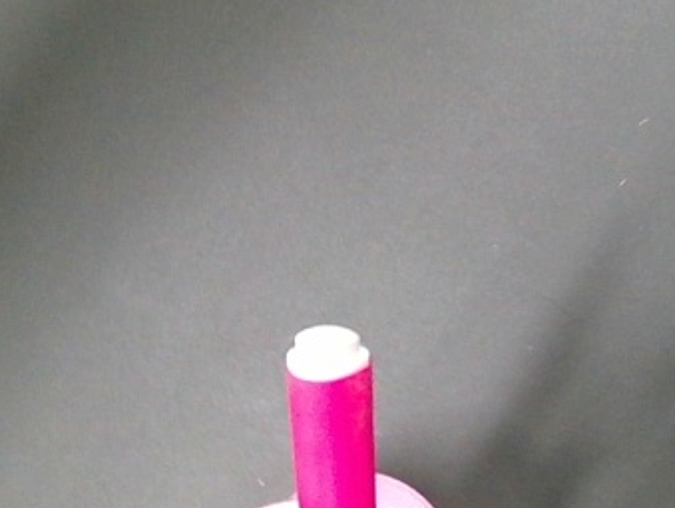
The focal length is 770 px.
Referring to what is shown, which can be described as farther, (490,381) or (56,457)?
(56,457)

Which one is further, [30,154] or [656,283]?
[30,154]

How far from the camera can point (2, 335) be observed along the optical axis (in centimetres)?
35.4

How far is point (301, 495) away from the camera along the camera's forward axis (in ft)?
0.47

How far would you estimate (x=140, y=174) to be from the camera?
0.35 meters

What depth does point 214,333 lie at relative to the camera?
337 mm

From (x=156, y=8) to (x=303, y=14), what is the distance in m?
0.07

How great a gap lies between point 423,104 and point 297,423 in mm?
222

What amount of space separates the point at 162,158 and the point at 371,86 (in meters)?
0.10

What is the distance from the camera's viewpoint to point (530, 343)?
31.2cm

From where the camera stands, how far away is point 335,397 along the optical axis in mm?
135

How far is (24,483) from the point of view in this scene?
1.120 feet

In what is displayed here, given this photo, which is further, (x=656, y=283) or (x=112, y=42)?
(x=112, y=42)

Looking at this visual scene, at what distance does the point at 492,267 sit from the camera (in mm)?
320

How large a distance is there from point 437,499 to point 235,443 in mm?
88

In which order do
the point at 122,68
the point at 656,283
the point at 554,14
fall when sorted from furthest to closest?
the point at 122,68, the point at 554,14, the point at 656,283

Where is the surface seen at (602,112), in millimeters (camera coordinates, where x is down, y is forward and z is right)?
(-59, 322, 112)

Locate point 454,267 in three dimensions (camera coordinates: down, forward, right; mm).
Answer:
(6, 323, 50)

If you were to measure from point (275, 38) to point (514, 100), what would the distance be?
0.359 feet

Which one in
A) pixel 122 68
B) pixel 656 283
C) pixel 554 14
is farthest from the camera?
pixel 122 68

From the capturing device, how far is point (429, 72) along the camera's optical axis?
1.108 ft

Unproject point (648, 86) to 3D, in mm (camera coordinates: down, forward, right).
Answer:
(-70, 320, 131)

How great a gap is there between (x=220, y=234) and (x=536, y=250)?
13.6 cm
